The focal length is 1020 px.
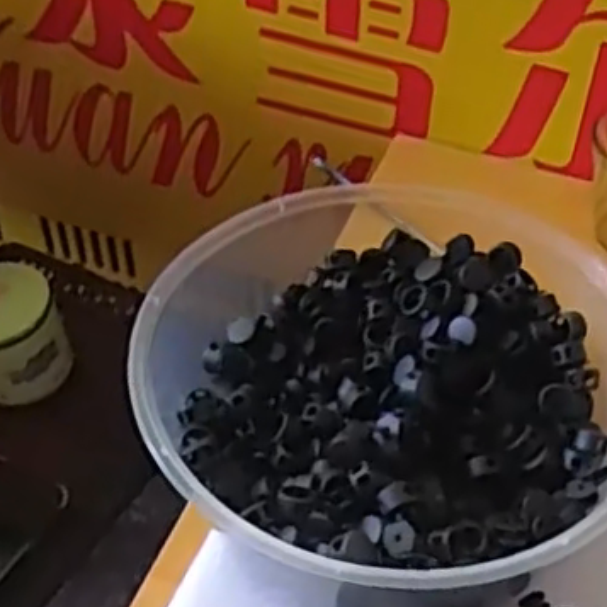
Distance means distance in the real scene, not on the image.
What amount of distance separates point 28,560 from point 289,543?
0.389m

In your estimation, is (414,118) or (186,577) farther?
(414,118)

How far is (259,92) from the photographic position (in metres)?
0.828

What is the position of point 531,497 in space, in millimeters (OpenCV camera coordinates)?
(111, 94, 481)

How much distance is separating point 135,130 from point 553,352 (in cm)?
51.6

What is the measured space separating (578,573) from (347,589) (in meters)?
0.117

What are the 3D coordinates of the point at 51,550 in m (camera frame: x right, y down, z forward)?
(-0.185, 0.182, 0.757)

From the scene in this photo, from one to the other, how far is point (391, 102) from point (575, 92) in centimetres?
14.1

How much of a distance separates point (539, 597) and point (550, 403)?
100 mm

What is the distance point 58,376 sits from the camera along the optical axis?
853mm

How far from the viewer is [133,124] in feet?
3.017

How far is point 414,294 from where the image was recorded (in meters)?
0.547

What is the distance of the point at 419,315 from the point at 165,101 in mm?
420

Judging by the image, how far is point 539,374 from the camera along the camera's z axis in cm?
52.5

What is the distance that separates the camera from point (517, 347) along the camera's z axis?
1.737 ft

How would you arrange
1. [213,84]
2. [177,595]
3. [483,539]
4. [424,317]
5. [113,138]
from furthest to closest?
[113,138], [213,84], [424,317], [177,595], [483,539]

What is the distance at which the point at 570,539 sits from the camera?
404 millimetres

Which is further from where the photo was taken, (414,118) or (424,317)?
(414,118)

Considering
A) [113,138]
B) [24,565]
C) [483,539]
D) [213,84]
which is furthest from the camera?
[113,138]

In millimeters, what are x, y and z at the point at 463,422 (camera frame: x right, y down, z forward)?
(82, 61, 512)

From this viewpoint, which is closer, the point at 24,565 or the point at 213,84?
the point at 24,565

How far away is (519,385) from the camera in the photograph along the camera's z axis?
523 mm

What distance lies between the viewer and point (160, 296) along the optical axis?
517 mm
